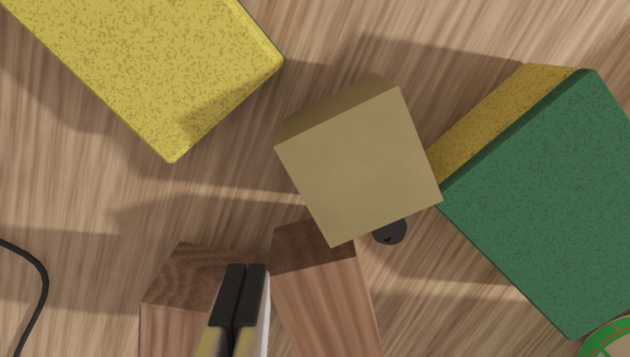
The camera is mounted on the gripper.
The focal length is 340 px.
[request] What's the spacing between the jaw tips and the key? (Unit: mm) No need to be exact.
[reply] 97
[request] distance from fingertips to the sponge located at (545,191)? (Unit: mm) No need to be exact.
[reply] 122
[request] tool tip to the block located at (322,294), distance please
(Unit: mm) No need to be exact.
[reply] 48
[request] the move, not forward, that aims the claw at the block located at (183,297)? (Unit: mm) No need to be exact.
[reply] 37 left, 31 down
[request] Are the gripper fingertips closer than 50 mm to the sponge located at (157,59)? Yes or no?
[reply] no
